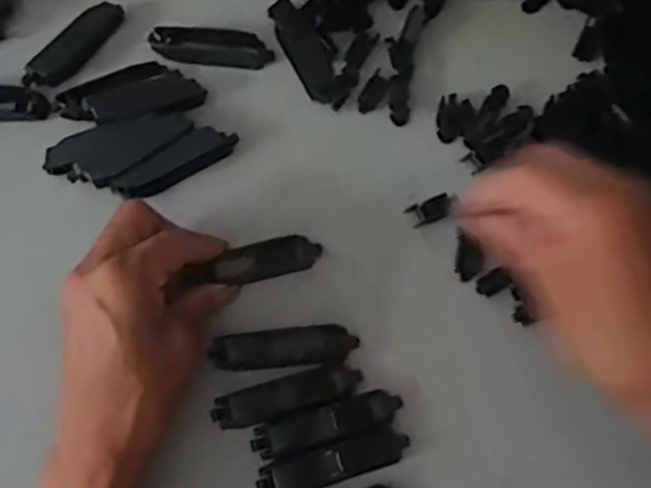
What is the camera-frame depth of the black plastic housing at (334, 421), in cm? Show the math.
Edge pixels: (252, 449), (402, 401)
Actual span across the view ~ 7.9 cm
Span in pixels = sqrt((402 - 252)**2 + (449 - 401)**2) = 157 px
Focal length ~ 710 px
Distance from the camera = focal length * actual span / span in pixels = 710 * 7.9 / 157 = 35.7 cm
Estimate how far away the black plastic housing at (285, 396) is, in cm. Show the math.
Edge pixels: (212, 421), (361, 373)
Actual span across the view ~ 8.0 cm
Span in pixels = sqrt((361 - 212)**2 + (421 - 373)**2) = 157 px
Distance from the camera = focal length * actual span / span in pixels = 710 * 8.0 / 157 = 36.2 cm
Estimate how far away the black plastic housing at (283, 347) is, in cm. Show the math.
Edge pixels: (207, 356), (360, 342)
Actual span across the view ~ 8.0 cm
Span in pixels = sqrt((360 - 207)**2 + (356 - 342)**2) = 154 px
Distance from the camera = focal length * actual span / span in pixels = 710 * 8.0 / 154 = 36.9 cm
